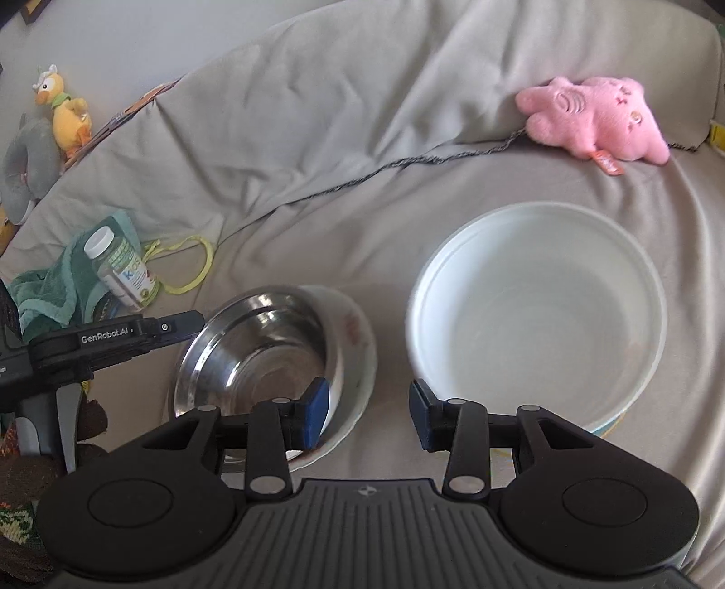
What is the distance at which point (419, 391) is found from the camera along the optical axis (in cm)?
11.5

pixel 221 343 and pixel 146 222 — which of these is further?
pixel 146 222

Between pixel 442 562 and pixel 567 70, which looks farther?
pixel 567 70

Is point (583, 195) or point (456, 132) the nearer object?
point (583, 195)

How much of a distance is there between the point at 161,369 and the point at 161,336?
0.265m

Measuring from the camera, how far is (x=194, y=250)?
1.921 ft

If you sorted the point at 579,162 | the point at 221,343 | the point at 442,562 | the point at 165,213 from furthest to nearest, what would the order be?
the point at 165,213, the point at 579,162, the point at 221,343, the point at 442,562

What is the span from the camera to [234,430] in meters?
0.085

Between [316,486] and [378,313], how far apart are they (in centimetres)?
28.1

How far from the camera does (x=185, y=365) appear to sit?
11.39 inches

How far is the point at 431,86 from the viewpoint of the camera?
411 millimetres

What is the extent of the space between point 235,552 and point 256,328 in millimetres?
296

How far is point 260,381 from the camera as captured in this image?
313 millimetres

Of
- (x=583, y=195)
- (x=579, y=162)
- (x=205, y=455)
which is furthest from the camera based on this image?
(x=579, y=162)

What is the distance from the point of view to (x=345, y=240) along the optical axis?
0.417m

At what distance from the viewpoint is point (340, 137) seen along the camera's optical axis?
48.7 cm

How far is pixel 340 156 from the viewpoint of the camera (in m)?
0.510

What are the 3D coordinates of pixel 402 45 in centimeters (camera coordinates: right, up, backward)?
(4.9, 36.9, -37.7)

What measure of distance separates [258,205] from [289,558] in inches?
23.03

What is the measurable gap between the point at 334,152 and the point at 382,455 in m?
0.448

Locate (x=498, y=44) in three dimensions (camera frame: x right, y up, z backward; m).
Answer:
(0.191, 0.381, -0.361)

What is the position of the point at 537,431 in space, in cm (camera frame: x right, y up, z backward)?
(4.1, -3.1, -7.1)

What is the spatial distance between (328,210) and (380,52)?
0.825 ft
